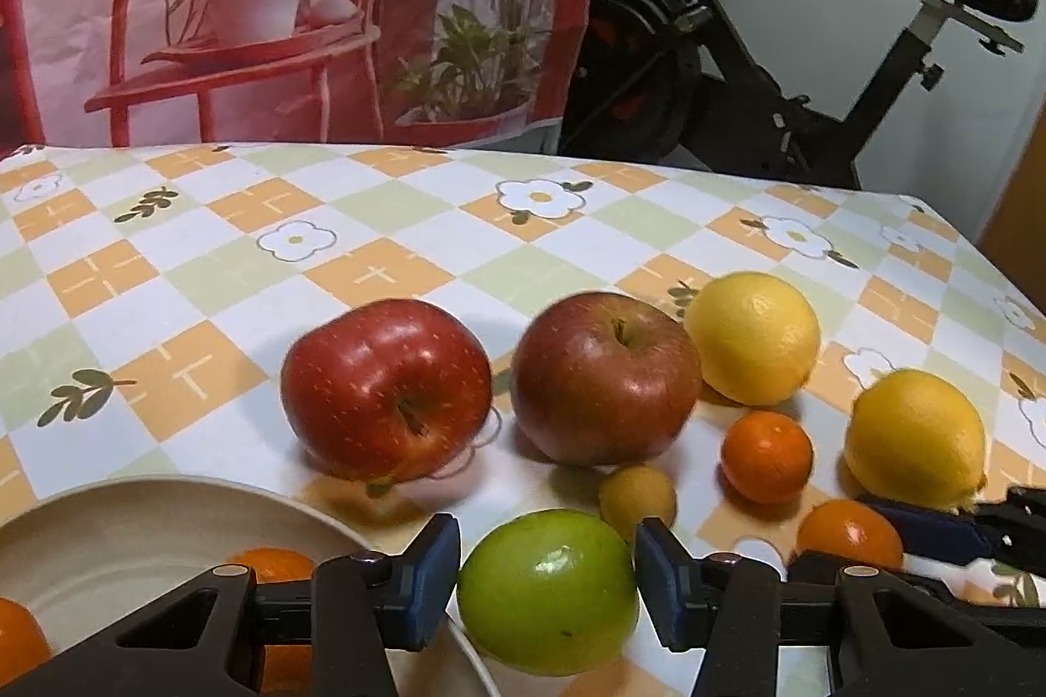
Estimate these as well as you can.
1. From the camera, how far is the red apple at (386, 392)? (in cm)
about 18.3 cm
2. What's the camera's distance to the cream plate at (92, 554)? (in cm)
about 15.6 cm
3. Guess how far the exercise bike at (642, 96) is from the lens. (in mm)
about 1253 mm
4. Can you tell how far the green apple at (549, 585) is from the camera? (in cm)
about 13.9 cm
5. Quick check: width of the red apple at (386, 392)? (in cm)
about 6.5 cm
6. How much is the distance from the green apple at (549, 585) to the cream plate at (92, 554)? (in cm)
about 14.5 cm
